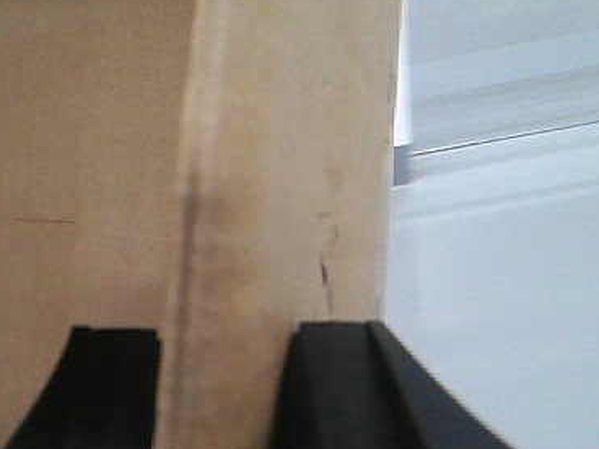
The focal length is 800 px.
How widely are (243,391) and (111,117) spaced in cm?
28.9

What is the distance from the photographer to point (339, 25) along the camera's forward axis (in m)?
0.14

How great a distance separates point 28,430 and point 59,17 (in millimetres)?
316

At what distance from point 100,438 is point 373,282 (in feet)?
0.47

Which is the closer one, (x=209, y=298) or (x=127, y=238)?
(x=209, y=298)

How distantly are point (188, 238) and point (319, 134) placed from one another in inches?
1.87

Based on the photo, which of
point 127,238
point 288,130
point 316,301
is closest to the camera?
point 288,130

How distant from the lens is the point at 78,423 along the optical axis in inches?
3.39

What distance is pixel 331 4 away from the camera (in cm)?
12.9

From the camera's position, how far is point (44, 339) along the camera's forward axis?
360mm

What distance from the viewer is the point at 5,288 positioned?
14.40 inches

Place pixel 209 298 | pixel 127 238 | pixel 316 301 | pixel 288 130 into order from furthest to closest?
1. pixel 127 238
2. pixel 316 301
3. pixel 288 130
4. pixel 209 298

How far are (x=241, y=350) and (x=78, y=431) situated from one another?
1.9cm

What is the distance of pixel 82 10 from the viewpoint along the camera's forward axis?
0.36 metres

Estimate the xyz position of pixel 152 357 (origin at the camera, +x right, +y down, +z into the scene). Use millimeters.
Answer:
(-18, 16, 97)

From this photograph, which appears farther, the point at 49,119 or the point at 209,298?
the point at 49,119

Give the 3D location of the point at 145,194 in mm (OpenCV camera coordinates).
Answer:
(-68, -13, 352)

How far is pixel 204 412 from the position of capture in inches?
3.15

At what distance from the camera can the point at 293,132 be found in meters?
0.11

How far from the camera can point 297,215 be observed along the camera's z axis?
0.11 meters

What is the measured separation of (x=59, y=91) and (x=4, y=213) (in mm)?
63

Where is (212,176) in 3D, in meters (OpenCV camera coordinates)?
(-0.009, -0.005, 0.081)
